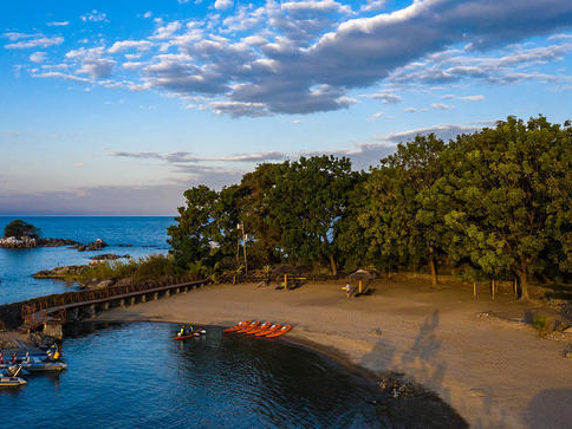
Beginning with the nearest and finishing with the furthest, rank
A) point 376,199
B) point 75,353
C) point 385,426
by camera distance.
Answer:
point 385,426 → point 75,353 → point 376,199

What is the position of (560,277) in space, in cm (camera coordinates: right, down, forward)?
(2040, 466, 3476)

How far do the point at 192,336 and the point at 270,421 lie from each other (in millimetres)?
13956

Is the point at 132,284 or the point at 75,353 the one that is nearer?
the point at 75,353

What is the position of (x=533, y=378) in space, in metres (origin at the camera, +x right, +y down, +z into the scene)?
(11.08, 7.37, 20.92)

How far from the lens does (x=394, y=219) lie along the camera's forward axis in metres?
40.5

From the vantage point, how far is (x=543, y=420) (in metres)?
17.1

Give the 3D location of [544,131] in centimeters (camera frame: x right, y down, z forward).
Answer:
(1717, -551, 3110)

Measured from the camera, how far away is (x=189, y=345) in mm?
29643

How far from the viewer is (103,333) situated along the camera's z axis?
3235cm

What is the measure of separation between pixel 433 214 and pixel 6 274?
61749mm

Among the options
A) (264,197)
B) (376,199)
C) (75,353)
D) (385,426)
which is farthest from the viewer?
(264,197)

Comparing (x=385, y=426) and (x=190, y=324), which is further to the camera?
(x=190, y=324)

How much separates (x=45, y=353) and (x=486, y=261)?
28590mm

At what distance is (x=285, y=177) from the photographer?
162ft

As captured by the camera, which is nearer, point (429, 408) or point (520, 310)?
point (429, 408)

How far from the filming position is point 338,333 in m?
30.2

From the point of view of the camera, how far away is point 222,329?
33.6 m

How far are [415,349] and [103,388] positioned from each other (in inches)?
660

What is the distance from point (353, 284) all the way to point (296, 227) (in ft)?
27.3

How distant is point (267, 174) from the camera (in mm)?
54678

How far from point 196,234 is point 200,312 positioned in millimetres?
15657

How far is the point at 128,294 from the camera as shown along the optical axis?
1619 inches
